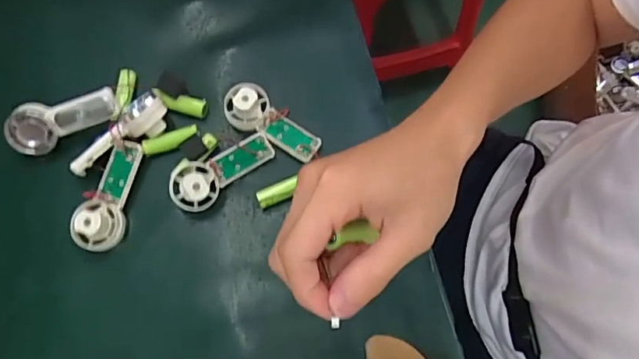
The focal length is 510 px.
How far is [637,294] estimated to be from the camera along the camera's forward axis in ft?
1.06

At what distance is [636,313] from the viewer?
324 millimetres

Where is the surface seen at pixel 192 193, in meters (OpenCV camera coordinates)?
(-0.102, 0.012, 0.410)

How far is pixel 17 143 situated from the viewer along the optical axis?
43.4 cm

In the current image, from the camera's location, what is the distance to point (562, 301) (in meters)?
0.39

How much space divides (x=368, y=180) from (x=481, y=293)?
31.9 cm

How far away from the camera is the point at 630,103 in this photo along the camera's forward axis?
1026 millimetres

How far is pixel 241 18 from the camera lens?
482mm

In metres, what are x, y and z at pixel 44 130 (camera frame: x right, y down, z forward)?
(-0.234, -0.042, 0.435)

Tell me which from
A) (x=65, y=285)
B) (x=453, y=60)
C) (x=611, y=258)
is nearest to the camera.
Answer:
(x=611, y=258)

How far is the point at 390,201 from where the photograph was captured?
25.5 cm

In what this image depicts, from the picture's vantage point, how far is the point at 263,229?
1.438 feet

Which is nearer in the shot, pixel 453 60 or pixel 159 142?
pixel 159 142

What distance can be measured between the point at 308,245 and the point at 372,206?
0.122 feet

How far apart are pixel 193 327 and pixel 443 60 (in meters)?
0.91

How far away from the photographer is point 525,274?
0.43m

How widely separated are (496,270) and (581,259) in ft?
0.39

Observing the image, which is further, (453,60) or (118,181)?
(453,60)

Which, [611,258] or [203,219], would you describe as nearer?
[611,258]

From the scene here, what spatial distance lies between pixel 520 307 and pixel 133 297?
34.6cm

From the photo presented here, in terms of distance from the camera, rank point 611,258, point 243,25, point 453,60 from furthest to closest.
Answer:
1. point 453,60
2. point 243,25
3. point 611,258

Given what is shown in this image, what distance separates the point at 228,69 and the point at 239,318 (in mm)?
226

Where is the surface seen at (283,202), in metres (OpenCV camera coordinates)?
(-0.031, 0.021, 0.442)
